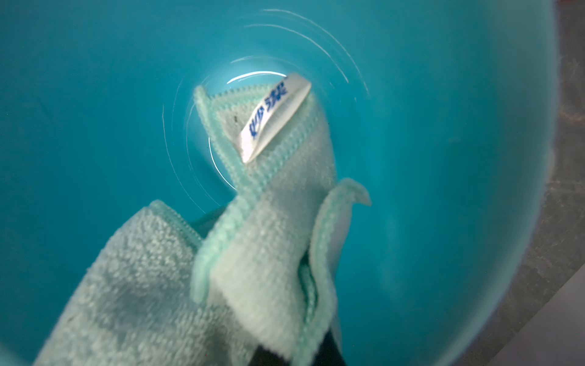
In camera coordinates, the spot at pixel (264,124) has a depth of 0.068 metres.
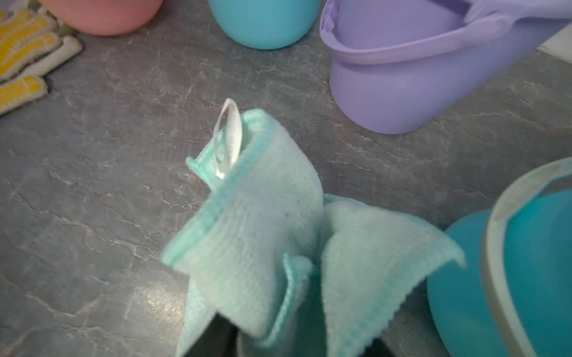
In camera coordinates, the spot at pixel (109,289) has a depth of 0.215 metres.
